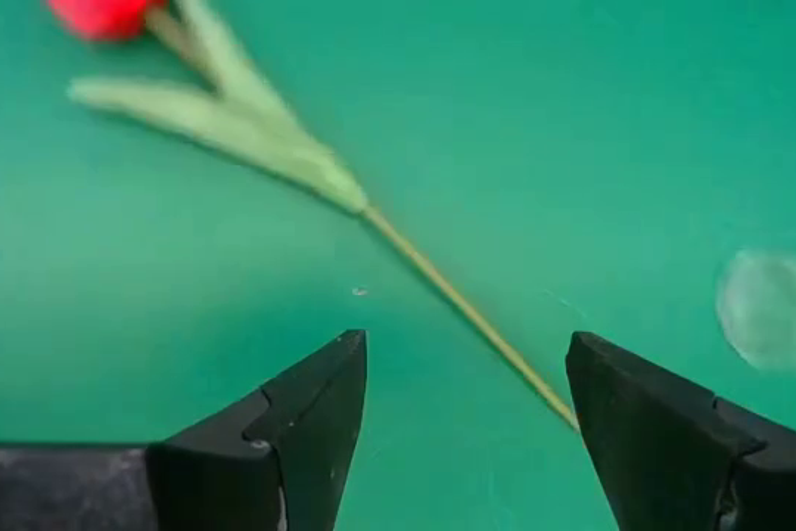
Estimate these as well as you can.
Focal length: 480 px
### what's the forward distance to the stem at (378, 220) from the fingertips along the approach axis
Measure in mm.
Looks like 104 millimeters.

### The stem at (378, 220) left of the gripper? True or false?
true

